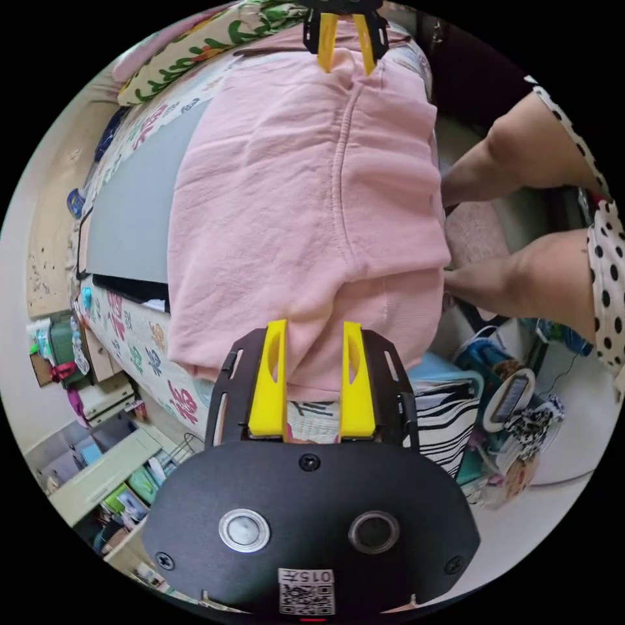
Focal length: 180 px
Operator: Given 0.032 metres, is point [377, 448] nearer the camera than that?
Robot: no
